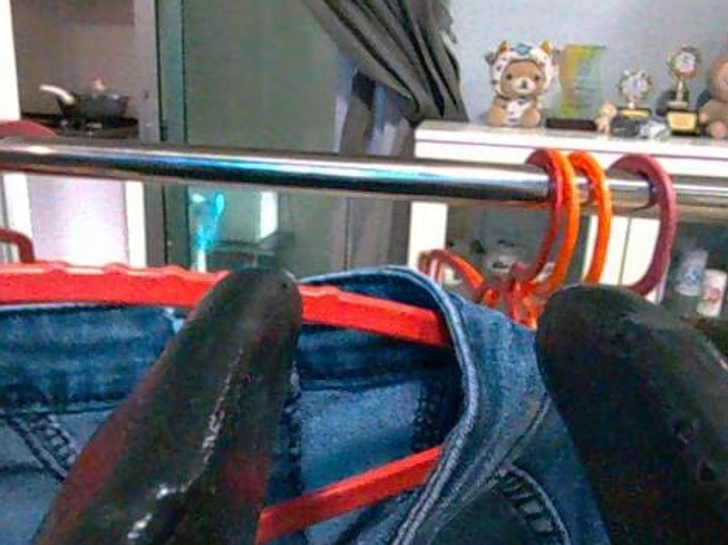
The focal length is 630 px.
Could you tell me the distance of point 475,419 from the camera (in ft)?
0.41

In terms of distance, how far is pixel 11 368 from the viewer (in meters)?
0.15

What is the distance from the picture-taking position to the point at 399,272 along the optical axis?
0.473 feet

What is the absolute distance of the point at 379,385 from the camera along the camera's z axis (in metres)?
0.15

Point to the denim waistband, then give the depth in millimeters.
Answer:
[484,345], 134 millimeters

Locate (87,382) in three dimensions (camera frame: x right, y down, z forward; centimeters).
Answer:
(-6.7, 2.6, 15.2)

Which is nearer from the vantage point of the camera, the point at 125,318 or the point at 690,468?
the point at 690,468

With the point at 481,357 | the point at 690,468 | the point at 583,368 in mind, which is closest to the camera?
the point at 690,468

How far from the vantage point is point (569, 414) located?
9.2 centimetres

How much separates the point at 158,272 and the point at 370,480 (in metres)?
0.07

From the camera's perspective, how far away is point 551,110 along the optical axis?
1173 mm

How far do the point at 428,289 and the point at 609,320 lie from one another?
0.204 feet

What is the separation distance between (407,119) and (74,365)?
46.36 inches

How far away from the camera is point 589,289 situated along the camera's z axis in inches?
3.57

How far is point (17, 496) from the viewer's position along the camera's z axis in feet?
0.53

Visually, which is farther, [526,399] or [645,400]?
[526,399]

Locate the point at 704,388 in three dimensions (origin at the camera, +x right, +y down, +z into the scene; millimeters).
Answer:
(36, 12, 66)

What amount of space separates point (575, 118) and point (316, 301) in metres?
1.15
